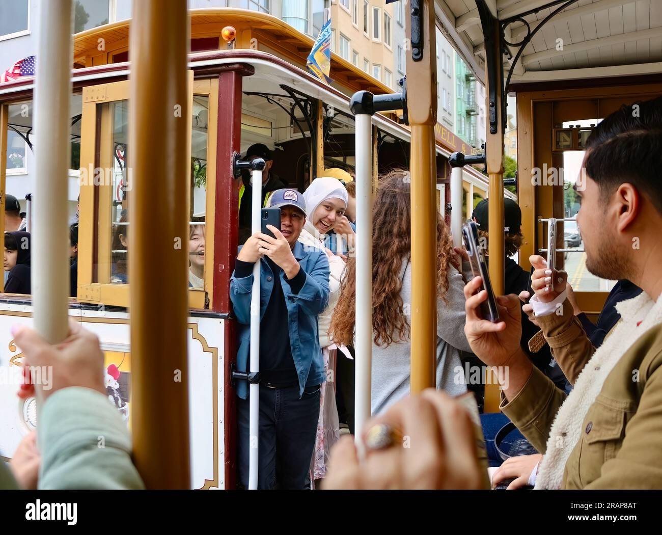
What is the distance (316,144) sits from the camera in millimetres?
4090

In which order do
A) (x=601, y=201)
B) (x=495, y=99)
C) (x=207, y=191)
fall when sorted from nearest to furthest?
(x=601, y=201) → (x=495, y=99) → (x=207, y=191)

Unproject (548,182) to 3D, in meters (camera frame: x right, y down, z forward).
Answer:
(1.59, -0.62, 4.20)

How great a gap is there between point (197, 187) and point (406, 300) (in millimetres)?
1572

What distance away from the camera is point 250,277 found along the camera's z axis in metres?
2.90

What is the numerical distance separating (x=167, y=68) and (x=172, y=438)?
37cm

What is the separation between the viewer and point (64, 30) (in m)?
0.56

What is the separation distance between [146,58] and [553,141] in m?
4.14

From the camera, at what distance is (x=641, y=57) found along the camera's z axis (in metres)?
3.64

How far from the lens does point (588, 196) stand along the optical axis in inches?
43.7

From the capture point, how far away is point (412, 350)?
1.17 m

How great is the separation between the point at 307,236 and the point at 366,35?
21305 mm

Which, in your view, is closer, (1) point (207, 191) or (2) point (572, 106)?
(1) point (207, 191)

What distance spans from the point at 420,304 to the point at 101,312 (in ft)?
8.04

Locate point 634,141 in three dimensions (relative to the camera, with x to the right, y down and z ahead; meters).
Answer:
(0.55, -0.23, 1.05)

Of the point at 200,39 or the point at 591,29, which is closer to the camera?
the point at 591,29

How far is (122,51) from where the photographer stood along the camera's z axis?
4.10 m

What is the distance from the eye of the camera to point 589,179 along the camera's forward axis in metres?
1.12

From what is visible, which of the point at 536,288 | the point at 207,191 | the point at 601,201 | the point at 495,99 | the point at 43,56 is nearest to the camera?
the point at 43,56

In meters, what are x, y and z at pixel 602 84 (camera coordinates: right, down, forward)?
(1.88, -1.27, 3.99)

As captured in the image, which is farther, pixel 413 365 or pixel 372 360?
pixel 372 360

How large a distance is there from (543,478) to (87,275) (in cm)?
277

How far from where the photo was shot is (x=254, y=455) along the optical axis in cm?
282
